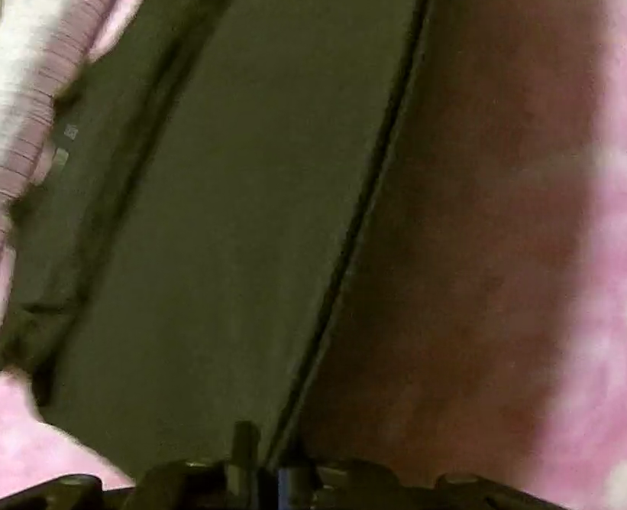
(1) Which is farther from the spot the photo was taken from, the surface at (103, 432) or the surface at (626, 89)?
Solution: surface at (103, 432)
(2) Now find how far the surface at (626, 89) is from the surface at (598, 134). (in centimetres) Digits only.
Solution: 2.1
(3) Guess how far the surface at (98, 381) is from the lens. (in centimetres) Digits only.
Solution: 34.4
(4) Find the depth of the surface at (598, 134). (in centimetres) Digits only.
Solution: 17.7
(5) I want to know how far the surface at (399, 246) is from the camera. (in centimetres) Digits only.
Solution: 22.5
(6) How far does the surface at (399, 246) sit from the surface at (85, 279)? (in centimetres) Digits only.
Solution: 28.5
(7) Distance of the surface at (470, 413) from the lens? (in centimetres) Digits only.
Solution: 17.6
